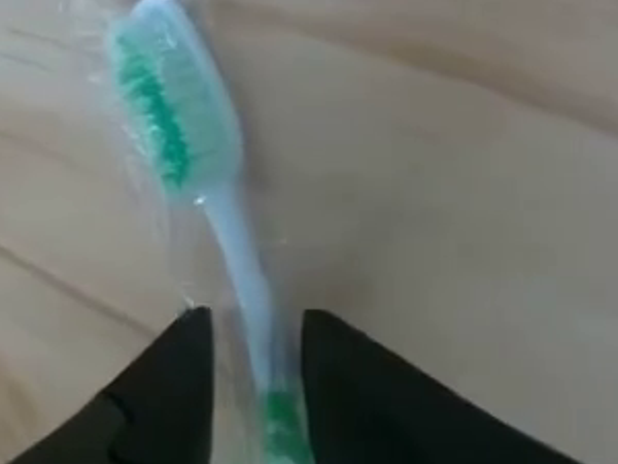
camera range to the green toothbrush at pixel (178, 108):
108 mm
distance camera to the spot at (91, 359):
126 mm
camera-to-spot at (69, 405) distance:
130 mm
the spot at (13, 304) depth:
126 mm
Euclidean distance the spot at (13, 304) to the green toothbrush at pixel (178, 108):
54 mm
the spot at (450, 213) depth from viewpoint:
109 mm
